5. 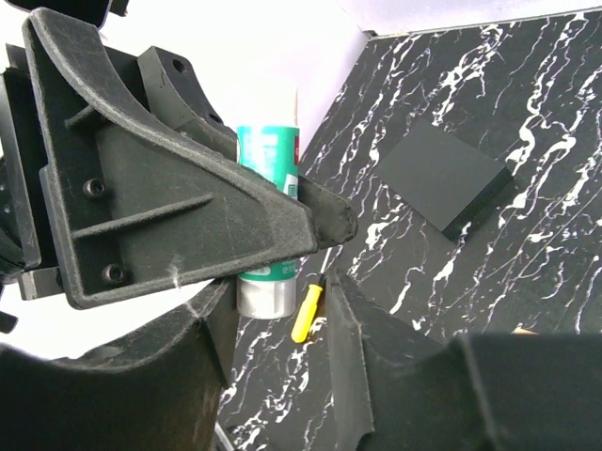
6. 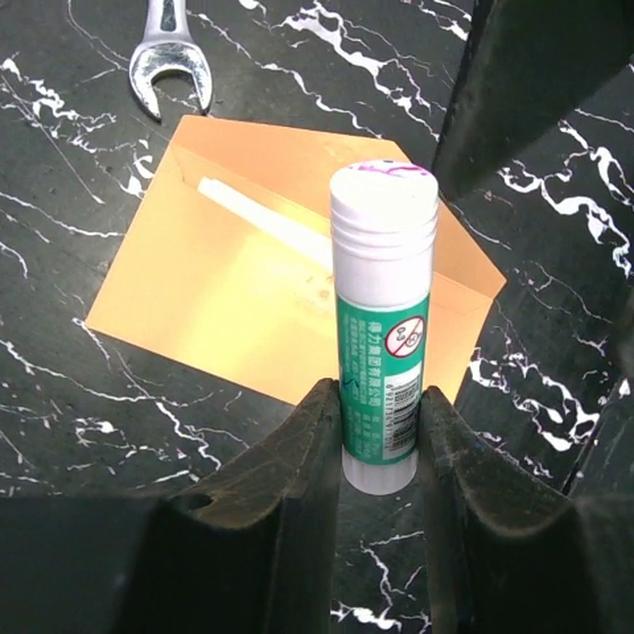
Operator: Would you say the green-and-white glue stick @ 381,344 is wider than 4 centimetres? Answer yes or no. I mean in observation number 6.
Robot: No
